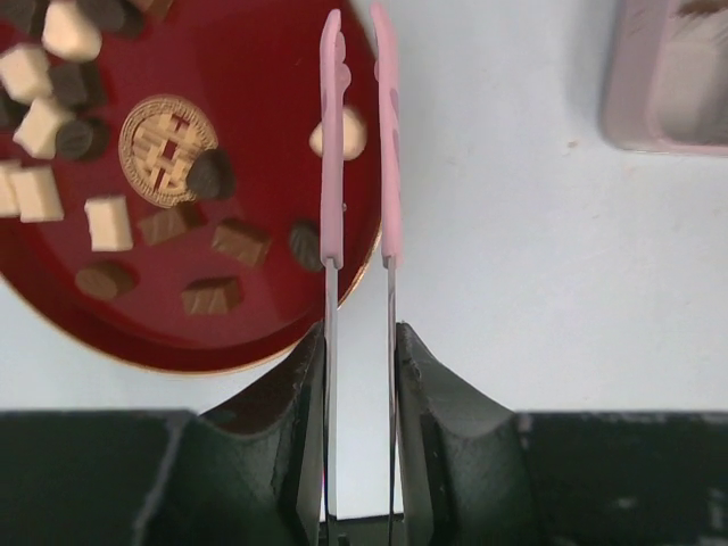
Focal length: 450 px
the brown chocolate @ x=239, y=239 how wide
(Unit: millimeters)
24 millimeters.

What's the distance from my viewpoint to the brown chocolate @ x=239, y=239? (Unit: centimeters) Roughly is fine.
29 centimeters.

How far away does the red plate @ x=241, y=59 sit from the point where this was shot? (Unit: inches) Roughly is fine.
11 inches.

